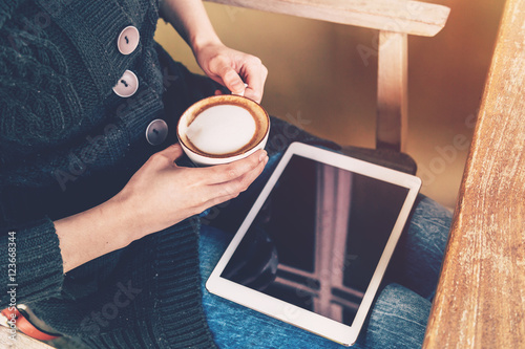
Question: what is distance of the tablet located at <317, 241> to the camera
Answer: Approximately 73.6 centimeters

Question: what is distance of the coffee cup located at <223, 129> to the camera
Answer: Approximately 66.5 centimeters

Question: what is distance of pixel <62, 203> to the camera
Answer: Approximately 72.7 centimeters

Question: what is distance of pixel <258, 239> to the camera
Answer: Approximately 74.8 centimeters

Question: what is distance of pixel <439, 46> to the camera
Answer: Approximately 98.3 centimeters

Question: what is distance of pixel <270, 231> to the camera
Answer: Approximately 75.8 centimeters

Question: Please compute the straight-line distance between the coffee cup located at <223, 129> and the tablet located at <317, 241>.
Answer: Approximately 17.6 centimeters

